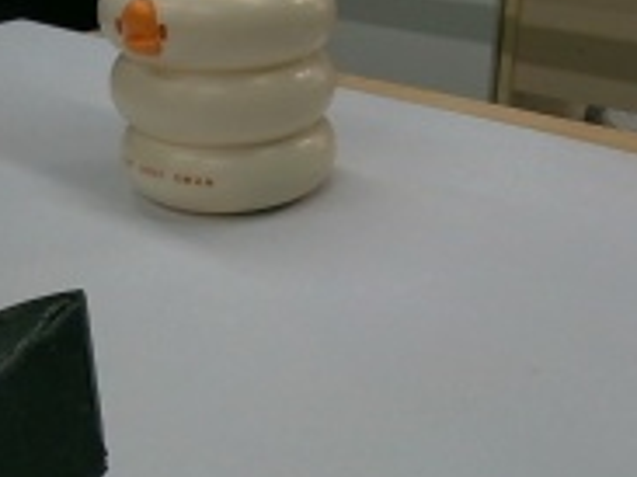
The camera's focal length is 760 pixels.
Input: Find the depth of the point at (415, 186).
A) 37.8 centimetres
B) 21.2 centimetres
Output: A
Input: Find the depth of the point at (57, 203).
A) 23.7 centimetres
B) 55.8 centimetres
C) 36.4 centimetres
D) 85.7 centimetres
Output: C
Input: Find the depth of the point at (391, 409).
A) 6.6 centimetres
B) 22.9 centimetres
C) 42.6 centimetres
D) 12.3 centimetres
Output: B
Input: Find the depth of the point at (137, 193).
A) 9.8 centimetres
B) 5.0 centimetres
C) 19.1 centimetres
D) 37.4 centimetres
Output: D
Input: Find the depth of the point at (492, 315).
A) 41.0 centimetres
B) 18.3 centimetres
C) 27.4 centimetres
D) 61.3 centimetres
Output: C
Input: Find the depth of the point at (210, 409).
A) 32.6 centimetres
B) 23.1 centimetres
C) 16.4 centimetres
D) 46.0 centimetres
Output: B
